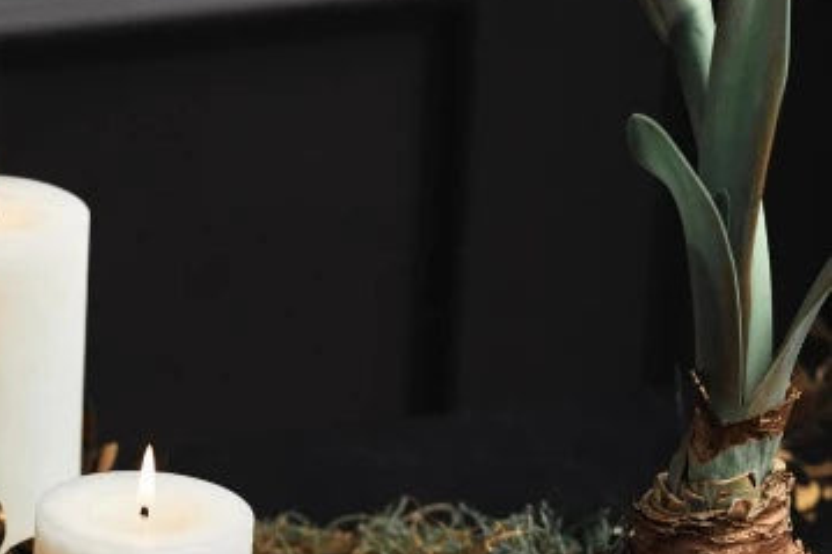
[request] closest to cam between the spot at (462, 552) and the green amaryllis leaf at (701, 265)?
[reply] the green amaryllis leaf at (701, 265)
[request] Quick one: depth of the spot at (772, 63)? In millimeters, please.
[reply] ~1274 mm
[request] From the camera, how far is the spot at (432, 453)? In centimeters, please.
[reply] ~162.1 cm
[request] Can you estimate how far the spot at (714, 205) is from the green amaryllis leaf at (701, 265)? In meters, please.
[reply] ~0.018 m
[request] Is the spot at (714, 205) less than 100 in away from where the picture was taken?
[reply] yes
